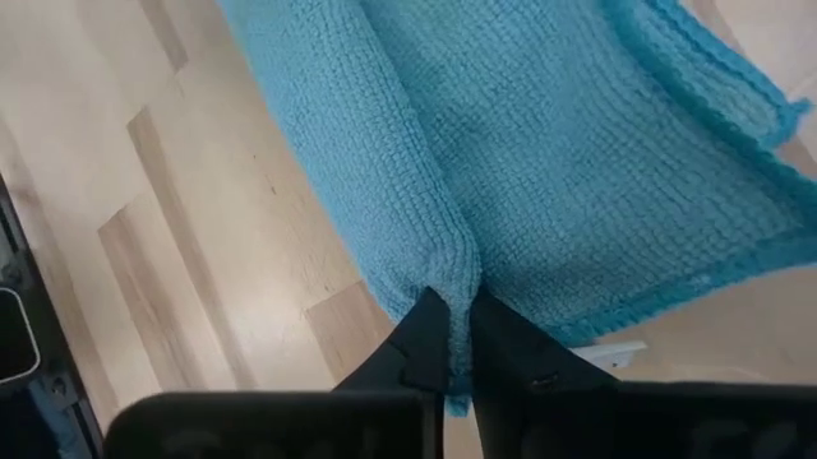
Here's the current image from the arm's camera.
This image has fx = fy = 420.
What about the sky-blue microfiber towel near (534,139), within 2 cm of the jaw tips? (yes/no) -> no
